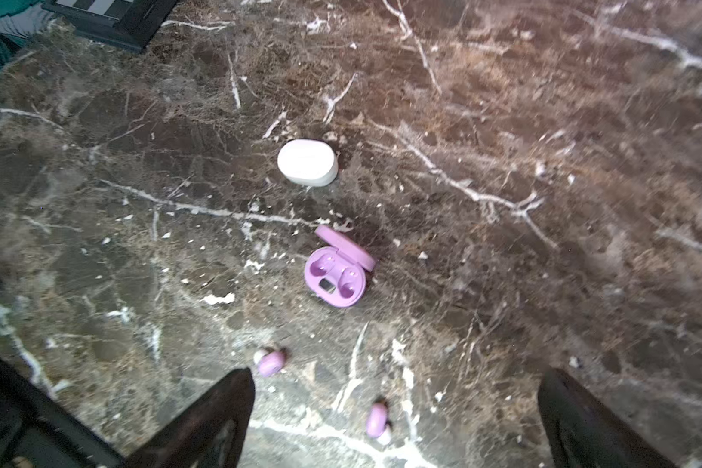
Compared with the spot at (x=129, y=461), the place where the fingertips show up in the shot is higher.
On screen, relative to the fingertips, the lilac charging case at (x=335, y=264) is higher.
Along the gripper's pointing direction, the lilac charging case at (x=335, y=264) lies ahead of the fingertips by 15.9 centimeters.
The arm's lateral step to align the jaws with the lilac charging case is 5.1 centimeters left.
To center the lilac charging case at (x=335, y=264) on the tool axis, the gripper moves 5.1 centimeters left and 6.7 centimeters down.
